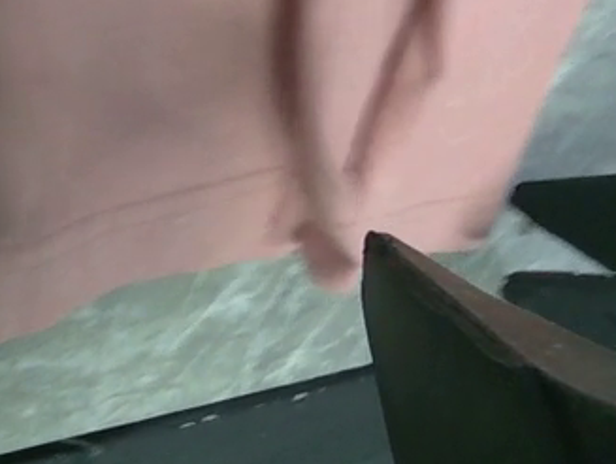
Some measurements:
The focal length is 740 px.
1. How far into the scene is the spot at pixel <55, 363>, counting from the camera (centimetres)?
21.3
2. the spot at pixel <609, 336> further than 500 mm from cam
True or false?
False
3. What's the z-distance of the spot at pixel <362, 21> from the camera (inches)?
8.0
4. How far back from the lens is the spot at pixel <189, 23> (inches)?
6.9
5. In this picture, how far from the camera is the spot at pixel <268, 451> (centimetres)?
33.6
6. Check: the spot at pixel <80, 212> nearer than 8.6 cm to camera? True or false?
False
